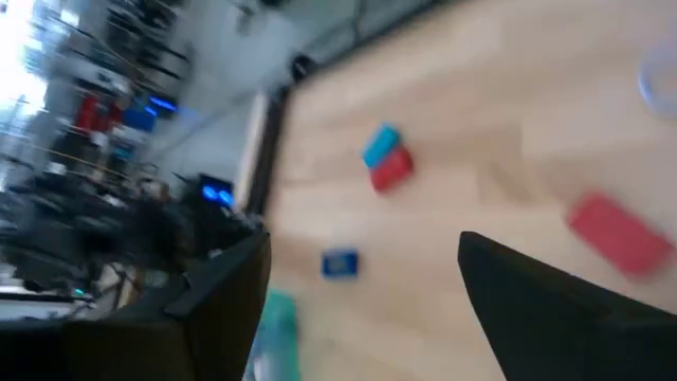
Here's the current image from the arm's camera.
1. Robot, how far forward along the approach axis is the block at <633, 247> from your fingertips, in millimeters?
around 119 millimeters
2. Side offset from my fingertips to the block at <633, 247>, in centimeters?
20.1 centimeters to the right
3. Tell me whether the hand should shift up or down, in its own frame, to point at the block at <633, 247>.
down
